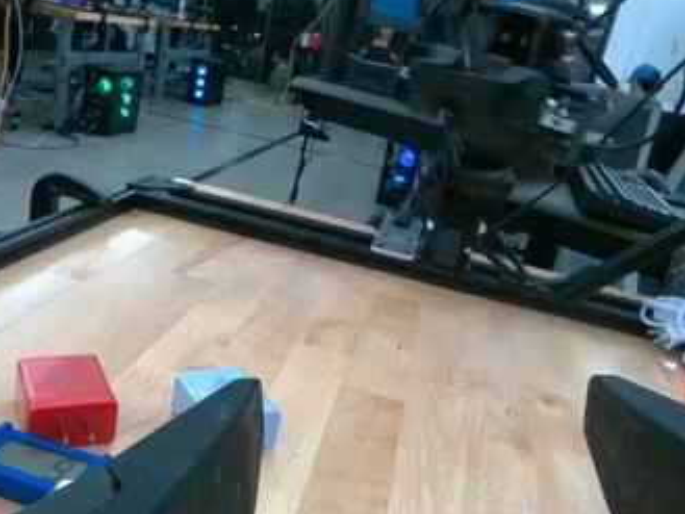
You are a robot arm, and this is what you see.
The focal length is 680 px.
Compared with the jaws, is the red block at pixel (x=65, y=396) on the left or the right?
left
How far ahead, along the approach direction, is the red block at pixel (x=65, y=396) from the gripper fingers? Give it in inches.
~8.9 in
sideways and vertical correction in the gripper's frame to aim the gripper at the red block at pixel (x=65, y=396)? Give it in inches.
left 6.7 in, down 5.0 in
